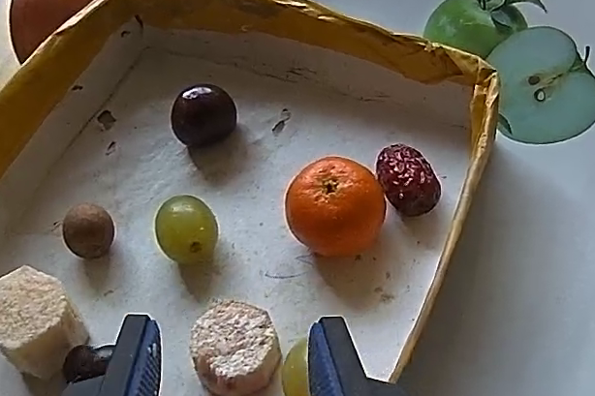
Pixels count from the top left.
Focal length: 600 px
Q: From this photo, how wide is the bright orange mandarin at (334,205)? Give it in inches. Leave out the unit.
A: 1.4
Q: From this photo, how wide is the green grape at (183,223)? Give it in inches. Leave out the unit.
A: 0.9
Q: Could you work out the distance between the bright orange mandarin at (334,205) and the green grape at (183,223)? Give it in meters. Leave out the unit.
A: 0.057
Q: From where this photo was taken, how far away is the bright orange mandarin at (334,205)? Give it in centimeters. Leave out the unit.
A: 20.0
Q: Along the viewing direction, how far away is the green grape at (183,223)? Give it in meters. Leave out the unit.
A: 0.221
